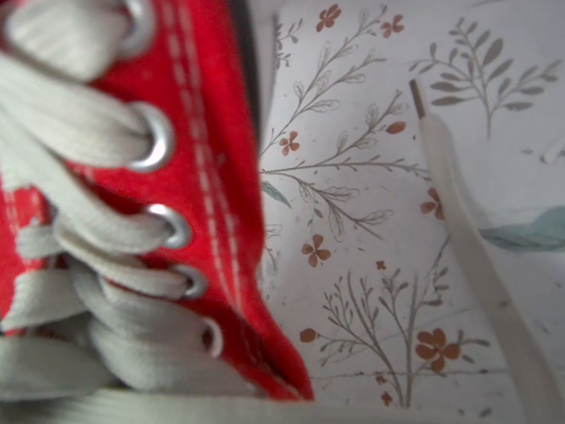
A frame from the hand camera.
How far is point (x=343, y=79) from where the picture was taken in mm? Leave out the unit.
177

Judge whether point (x=409, y=142) lies more than 250mm away from the camera. Answer yes or no.
no

Say how far point (x=332, y=385) is from point (x=556, y=60). [mm] Leave out the unit.
140

In this picture, how far from the camera is point (x=196, y=398) in mm? Leave out the unit.
62

Looking at this photo, what's the depth of point (x=347, y=64) in mm? Leave out the unit.
178

What's the distance from my viewpoint to point (x=350, y=201) in mm? Leave out the unit.
156

dist point (x=350, y=201) to point (x=347, y=64) in mm? Leave out the unit.
75

